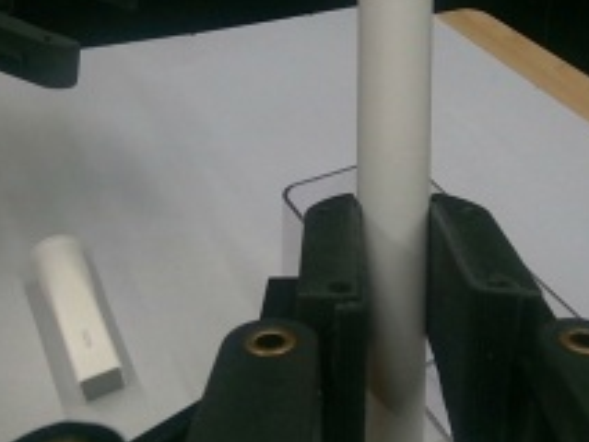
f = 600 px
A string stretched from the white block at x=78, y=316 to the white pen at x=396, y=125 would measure 245mm.
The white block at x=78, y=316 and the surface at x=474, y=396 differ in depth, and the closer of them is the surface at x=474, y=396.
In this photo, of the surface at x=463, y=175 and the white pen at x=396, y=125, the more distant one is the surface at x=463, y=175.
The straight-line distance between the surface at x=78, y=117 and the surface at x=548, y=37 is 1451mm.
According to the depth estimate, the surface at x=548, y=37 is 1556mm from the camera.
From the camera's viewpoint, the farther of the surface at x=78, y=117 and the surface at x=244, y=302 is the surface at x=78, y=117.
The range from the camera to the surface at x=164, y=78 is 493mm.
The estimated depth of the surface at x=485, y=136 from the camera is 464mm.
